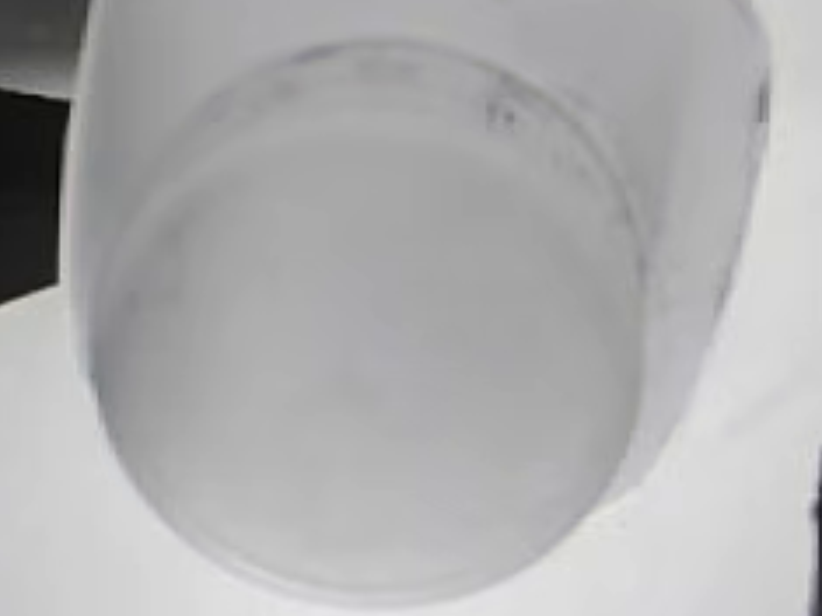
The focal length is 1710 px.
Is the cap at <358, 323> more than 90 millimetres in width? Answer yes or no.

No

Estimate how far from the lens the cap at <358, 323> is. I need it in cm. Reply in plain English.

From the viewpoint of this photo, the cap at <358, 323> is 11.6 centimetres away.

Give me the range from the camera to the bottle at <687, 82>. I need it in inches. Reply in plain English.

In camera coordinates, the bottle at <687, 82> has a depth of 5.3 inches.

